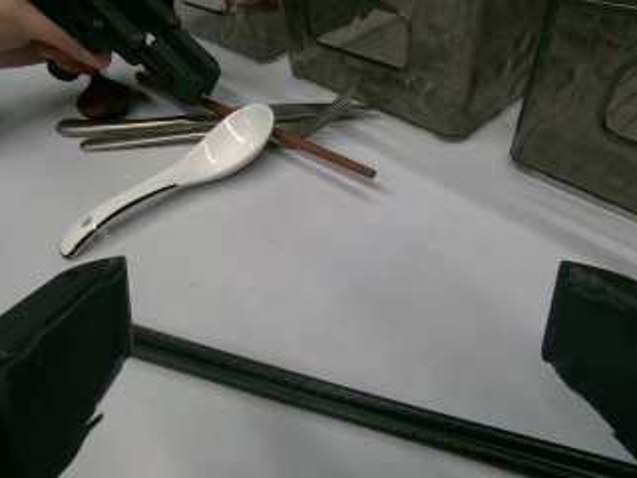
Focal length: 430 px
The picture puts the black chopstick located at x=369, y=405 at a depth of 144 mm.
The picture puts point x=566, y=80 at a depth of 177 mm.
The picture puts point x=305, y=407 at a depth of 146 mm.
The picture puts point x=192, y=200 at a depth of 234 mm.
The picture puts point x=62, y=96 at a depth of 354 mm.
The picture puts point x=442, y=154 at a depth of 232 mm.
